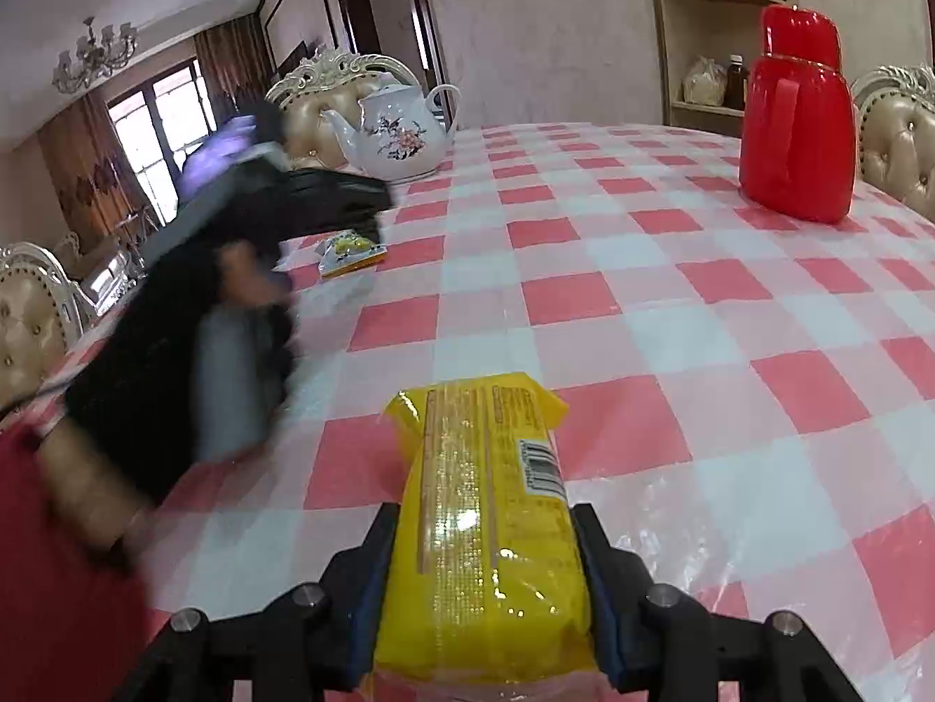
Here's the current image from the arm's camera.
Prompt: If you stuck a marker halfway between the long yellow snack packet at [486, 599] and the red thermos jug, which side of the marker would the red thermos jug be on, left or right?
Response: right

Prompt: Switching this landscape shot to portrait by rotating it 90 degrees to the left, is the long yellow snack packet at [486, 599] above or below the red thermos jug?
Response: below

